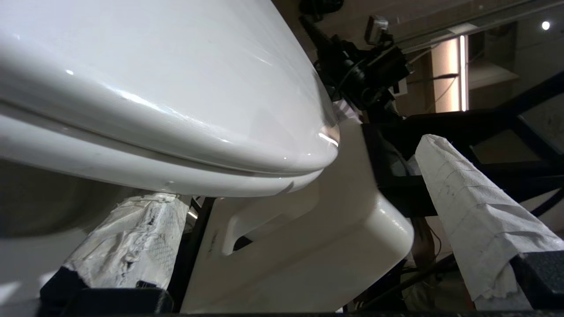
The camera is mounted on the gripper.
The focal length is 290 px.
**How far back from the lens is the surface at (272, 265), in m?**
0.257

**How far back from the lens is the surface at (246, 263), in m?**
0.285

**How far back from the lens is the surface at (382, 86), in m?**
0.515

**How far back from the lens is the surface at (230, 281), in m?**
0.283

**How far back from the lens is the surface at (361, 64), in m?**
0.509

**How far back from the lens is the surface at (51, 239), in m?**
0.236

